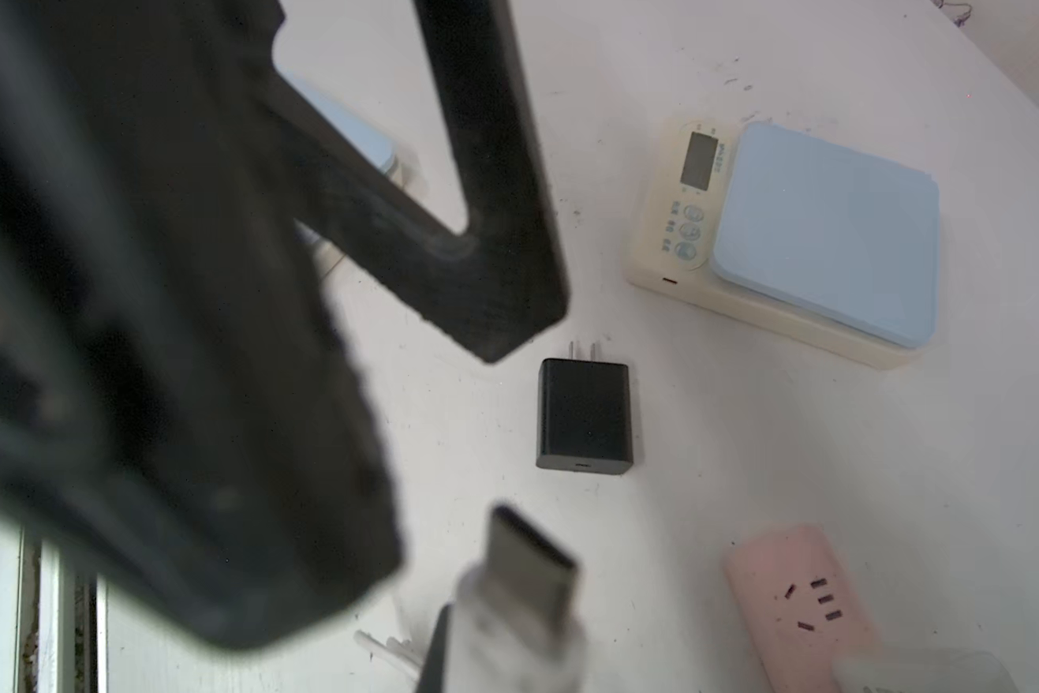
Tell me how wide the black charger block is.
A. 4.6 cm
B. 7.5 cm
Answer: A
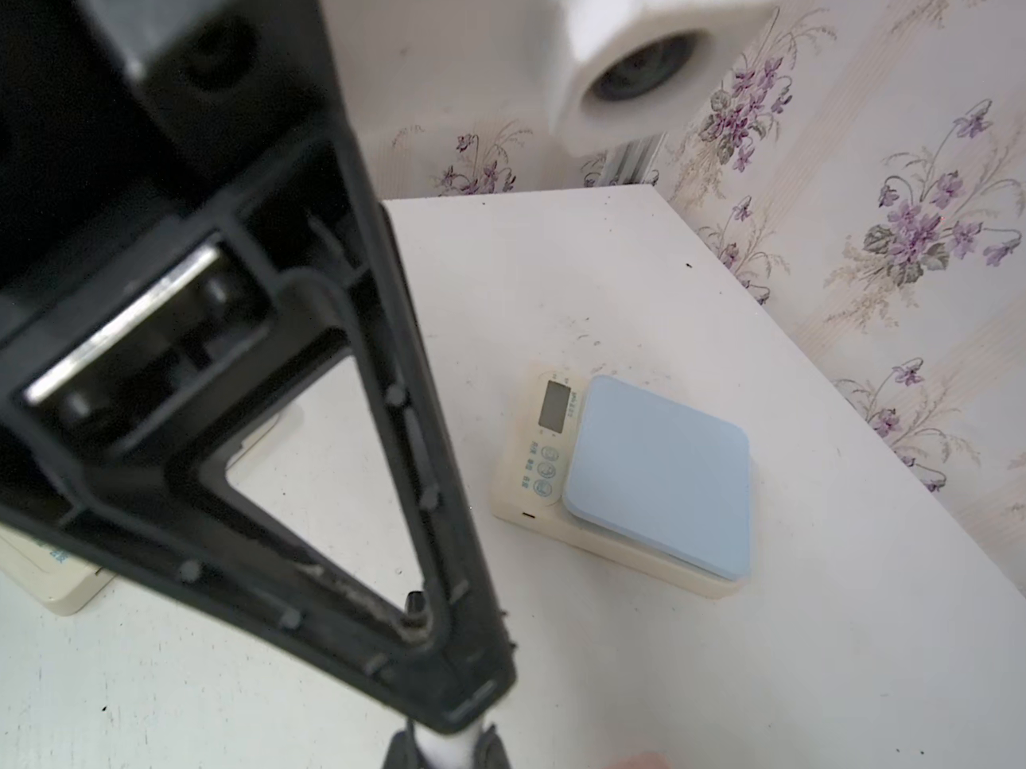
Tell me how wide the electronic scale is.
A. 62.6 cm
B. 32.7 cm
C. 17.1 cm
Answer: C
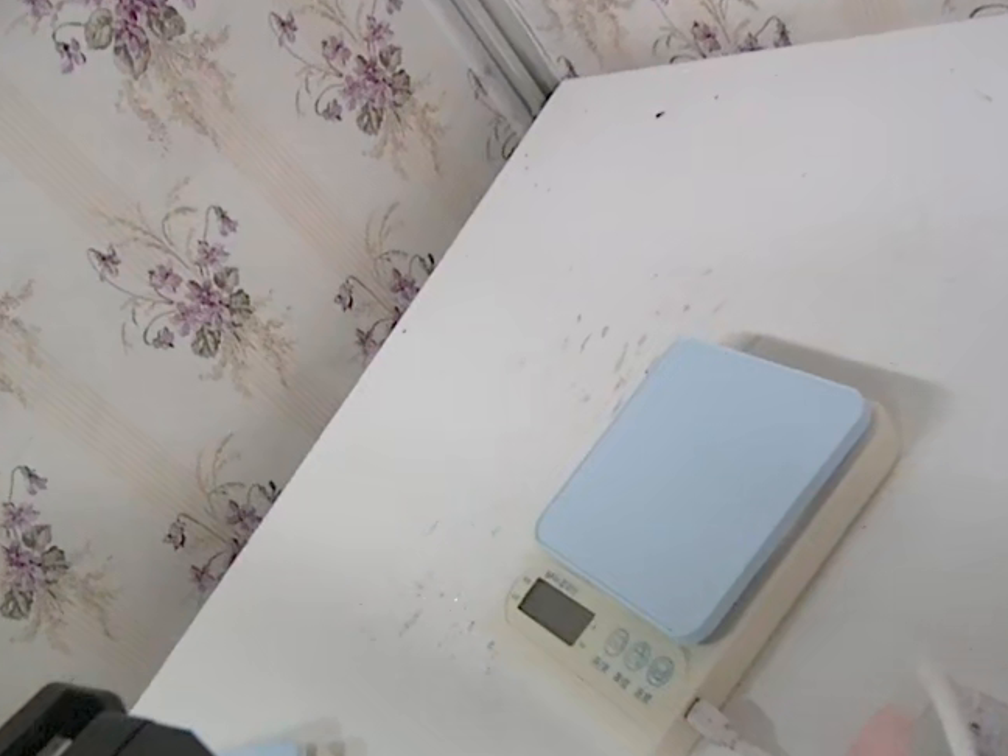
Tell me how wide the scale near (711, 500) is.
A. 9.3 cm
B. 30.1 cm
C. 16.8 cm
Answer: C
